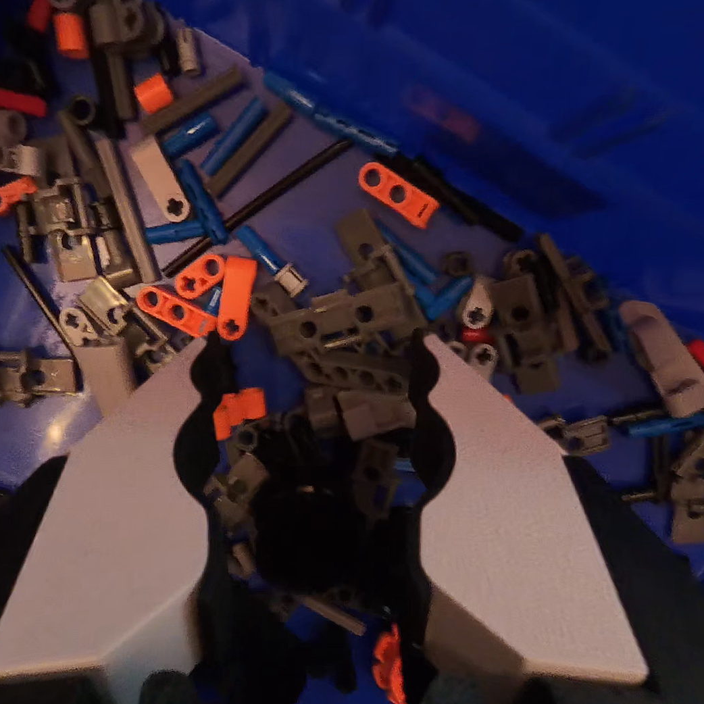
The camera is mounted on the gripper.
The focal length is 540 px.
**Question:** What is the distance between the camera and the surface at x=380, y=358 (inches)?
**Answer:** Close to 6 in.

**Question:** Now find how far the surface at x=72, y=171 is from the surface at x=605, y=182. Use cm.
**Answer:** It's about 13 cm.

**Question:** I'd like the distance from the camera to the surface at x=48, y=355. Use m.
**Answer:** About 0.16 m.

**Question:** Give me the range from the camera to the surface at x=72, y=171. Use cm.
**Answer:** Depth: 15 cm.

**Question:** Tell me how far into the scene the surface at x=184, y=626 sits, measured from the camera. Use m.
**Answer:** Somewhere near 0.07 m.

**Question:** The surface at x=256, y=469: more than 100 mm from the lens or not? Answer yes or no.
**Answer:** Yes

